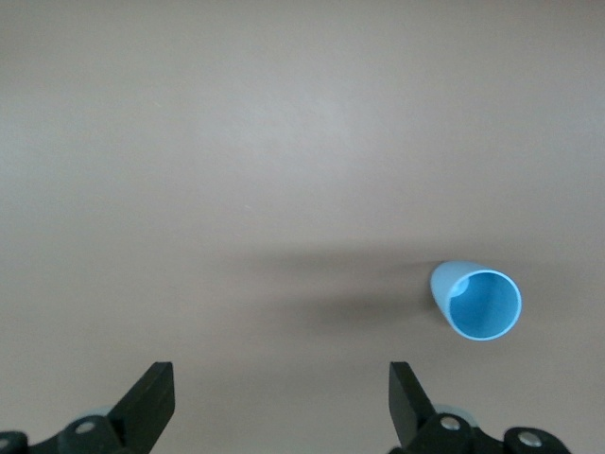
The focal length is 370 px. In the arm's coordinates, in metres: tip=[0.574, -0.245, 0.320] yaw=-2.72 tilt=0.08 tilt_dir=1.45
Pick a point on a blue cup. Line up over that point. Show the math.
Blue cup: at (477, 298)
Where the gripper would land: (308, 236)
Offset right in the picture: about 0.215 m
Offset up in the picture: about -0.076 m
Picture right, in the arm's axes = (cos(yaw), sin(yaw)) = (cos(-2.72), sin(-2.72)) = (-0.912, -0.409)
Picture up, in the arm's axes = (-sin(yaw), cos(yaw)) = (0.409, -0.912)
Move = offset right * picture right + offset up * picture up = 0.215 * (-0.912, -0.409) + (-0.076) * (0.409, -0.912) = (-0.227, -0.019) m
Goal = tip + move = (0.574, -0.245) + (-0.227, -0.019) = (0.347, -0.264) m
Distance to move = sqrt((-0.227)^2 + (-0.019)^2) = 0.228 m
Lined up already (within 0.02 m)? 0.228 >= 0.02, so no
